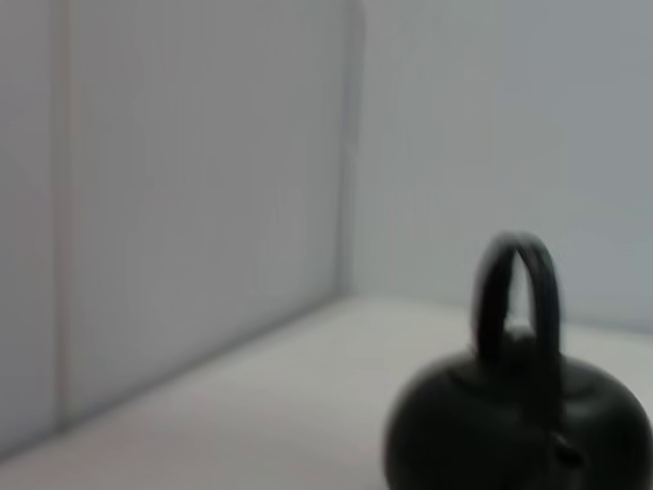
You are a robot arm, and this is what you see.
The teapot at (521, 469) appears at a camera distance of 16.6 inches.
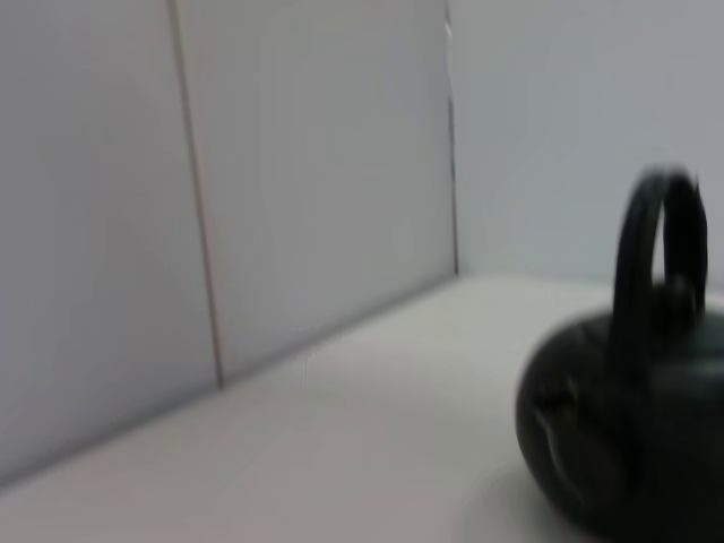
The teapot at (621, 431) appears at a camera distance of 10.8 inches.
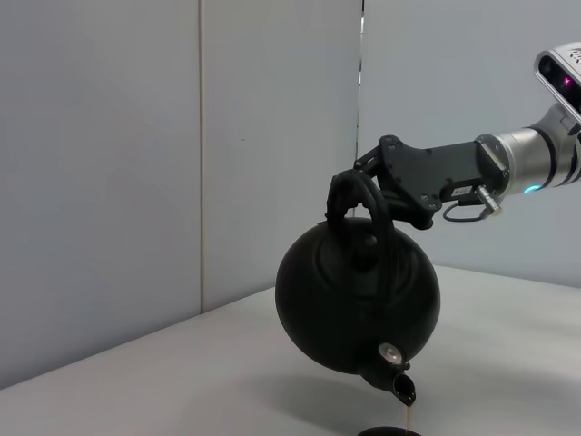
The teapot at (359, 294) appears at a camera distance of 15.0 inches.
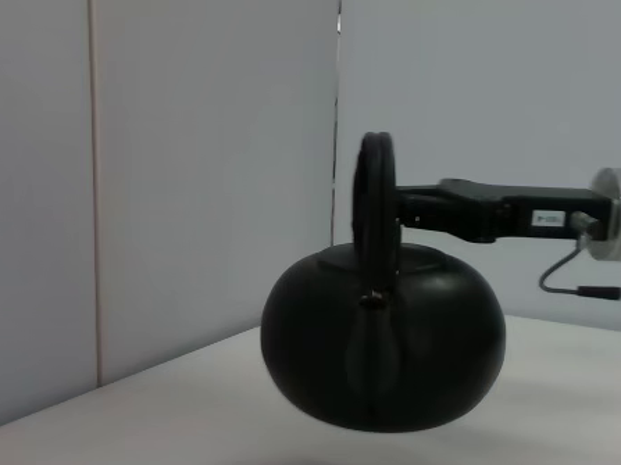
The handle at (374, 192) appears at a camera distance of 15.2 inches.
